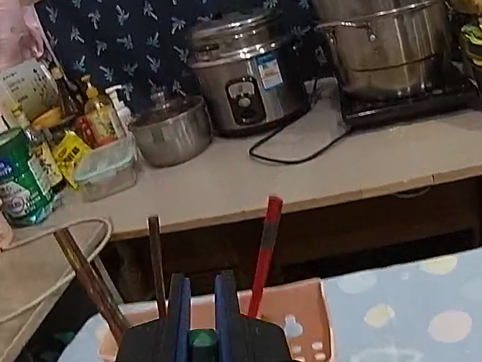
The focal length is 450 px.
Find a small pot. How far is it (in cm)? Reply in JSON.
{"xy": [174, 131], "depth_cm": 98.7}
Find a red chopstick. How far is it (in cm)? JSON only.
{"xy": [274, 202], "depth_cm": 32.3}
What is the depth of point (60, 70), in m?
1.196
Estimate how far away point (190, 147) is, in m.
1.011
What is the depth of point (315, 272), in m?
0.949
